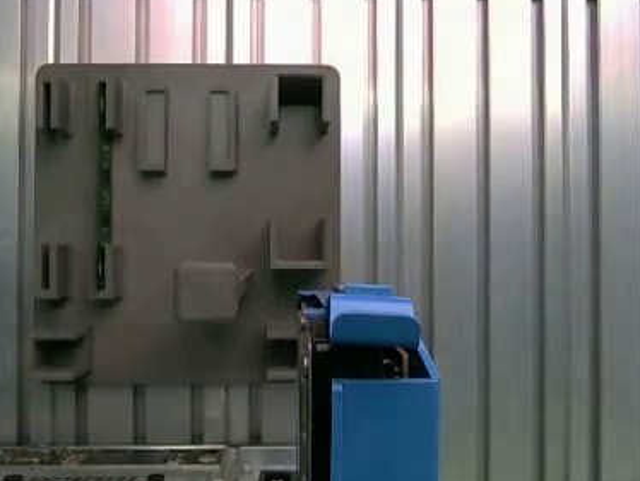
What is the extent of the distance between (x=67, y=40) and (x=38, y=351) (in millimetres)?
213

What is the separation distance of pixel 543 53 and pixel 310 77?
0.176 metres

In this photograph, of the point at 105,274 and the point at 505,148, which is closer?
the point at 105,274

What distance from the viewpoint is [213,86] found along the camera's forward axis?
459 mm

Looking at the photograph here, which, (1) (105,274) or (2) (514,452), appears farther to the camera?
(2) (514,452)

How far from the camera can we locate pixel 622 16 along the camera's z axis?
0.486 meters

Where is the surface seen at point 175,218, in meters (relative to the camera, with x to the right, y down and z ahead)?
(-0.098, -0.015, 0.457)

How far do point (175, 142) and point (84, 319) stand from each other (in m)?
0.133

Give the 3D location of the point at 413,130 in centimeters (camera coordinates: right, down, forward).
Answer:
(6.5, -7.7, 47.6)

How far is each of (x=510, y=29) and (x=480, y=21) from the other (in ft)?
0.074

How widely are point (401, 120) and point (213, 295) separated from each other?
0.217m

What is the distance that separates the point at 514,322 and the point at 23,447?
0.344 meters

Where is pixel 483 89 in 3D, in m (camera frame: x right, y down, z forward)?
(0.116, -0.107, 0.481)

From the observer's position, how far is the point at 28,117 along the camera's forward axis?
463mm

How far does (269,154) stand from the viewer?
0.461 m

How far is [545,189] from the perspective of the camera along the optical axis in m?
0.479

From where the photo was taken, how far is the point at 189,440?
462 millimetres

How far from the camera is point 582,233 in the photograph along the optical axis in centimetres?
48.0

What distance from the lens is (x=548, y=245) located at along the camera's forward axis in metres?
0.478

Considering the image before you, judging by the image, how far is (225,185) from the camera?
0.459 m

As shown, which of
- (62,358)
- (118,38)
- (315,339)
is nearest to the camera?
(315,339)

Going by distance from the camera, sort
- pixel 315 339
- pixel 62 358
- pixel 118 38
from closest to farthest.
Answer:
pixel 315 339 → pixel 62 358 → pixel 118 38
